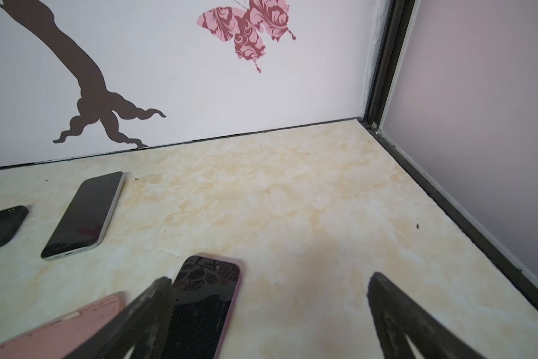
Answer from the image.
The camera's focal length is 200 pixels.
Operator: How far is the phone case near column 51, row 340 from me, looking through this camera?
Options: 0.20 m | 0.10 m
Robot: 0.20 m
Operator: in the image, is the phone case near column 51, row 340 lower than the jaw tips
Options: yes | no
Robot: yes
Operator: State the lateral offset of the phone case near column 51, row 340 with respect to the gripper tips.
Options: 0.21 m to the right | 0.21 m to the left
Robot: 0.21 m to the left
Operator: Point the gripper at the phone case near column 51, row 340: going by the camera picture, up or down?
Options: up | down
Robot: down
